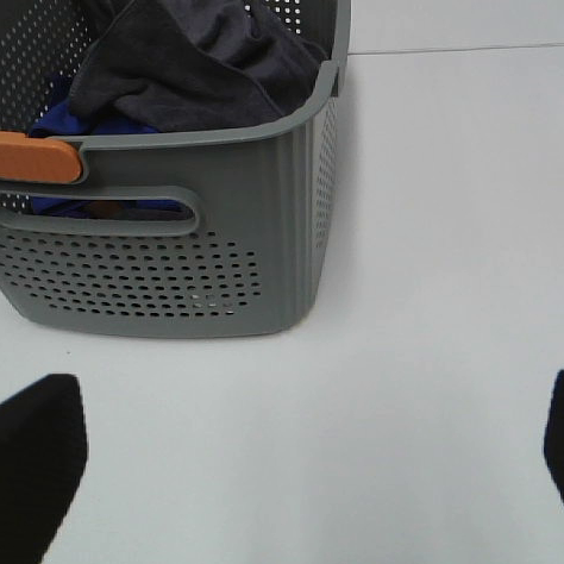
For the orange handle located at <10, 156> to get to the grey perforated basket located at <154, 268>, it must be dragged across the image to the right.
the dark charcoal towel located at <194, 61> is the destination; in depth from the camera, the orange handle located at <10, 156> goes farther
Carrying the dark charcoal towel located at <194, 61> to the orange handle located at <10, 156> means a horizontal move to the left in the frame.
